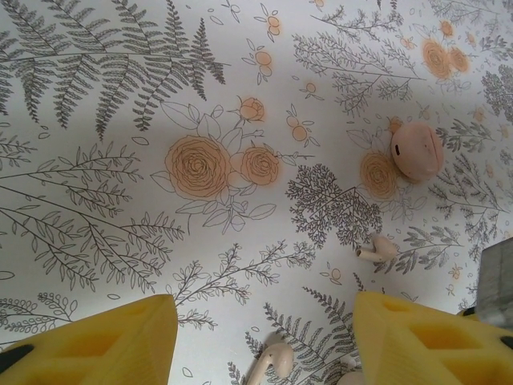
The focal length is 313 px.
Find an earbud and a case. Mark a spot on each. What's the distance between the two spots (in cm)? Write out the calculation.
Earbud: at (277, 360), depth ≈ 17.3 cm
Case: at (417, 151), depth ≈ 25.1 cm
Difference across the image ≈ 17.3 cm
Depth difference = 25.1 − 17.3 = 7.8 cm
Distance = √(difference across the image² + depth difference²) = √(17.3² + 7.8²) = 19.0 cm
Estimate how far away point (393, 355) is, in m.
0.067
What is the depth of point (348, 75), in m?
0.264
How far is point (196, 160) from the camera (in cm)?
19.0
